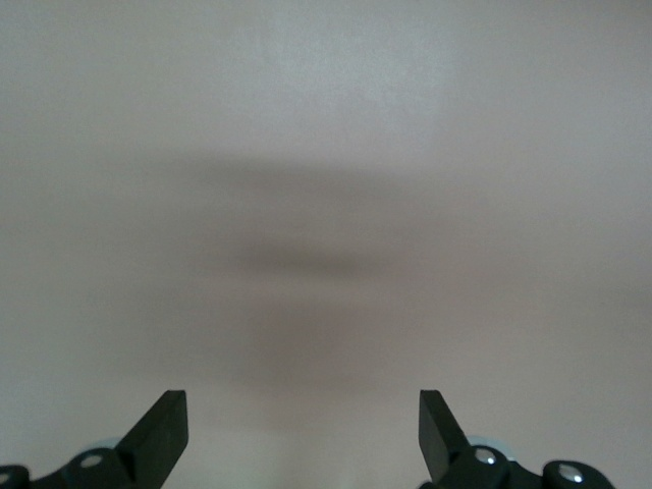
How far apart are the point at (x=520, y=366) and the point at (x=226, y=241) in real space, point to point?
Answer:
Roughly 40.4 cm
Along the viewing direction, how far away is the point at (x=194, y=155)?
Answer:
Roughly 42.4 cm
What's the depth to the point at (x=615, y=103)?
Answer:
Roughly 41.4 cm
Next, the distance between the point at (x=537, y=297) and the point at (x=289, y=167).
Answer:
Roughly 33.9 cm
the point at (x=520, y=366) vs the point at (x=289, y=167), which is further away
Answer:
The point at (x=520, y=366)
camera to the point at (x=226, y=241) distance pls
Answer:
Roughly 46.0 cm
